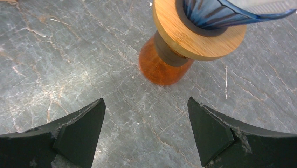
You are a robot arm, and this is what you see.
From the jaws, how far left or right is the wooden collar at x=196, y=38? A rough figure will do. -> 46mm to the right
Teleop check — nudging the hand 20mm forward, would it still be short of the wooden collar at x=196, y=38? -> yes
